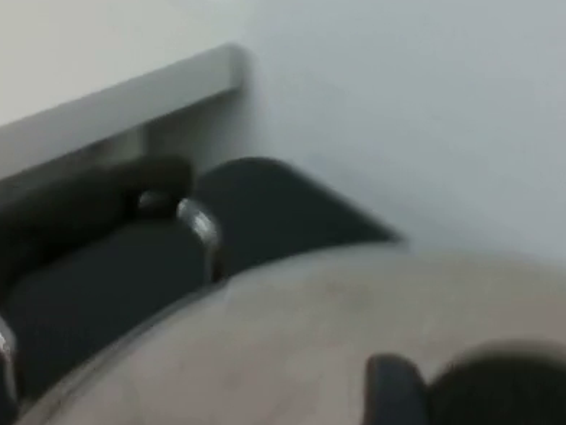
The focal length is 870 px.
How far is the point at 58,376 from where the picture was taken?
0.385 m

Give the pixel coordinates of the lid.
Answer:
(251, 395)

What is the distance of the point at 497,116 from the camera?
45.2 centimetres

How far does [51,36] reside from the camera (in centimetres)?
60.7

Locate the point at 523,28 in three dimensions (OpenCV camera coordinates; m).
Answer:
(0.114, -0.087, 0.415)

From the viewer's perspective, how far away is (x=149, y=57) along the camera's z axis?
0.586 m

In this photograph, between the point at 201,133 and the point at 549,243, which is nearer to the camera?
the point at 549,243

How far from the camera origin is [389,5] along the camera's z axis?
0.475 metres

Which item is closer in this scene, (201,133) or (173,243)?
(173,243)

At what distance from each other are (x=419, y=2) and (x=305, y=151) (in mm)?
160

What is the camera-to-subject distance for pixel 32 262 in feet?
0.776

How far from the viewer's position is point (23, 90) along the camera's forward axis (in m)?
0.553

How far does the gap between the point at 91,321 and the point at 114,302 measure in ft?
0.048

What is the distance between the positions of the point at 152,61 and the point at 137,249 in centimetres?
18.0

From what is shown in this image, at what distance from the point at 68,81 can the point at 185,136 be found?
6.53 inches

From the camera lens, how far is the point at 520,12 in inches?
16.24

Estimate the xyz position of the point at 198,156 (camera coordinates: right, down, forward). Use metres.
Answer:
(-0.069, -0.045, 0.712)

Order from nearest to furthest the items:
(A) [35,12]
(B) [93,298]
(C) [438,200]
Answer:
(B) [93,298] < (C) [438,200] < (A) [35,12]
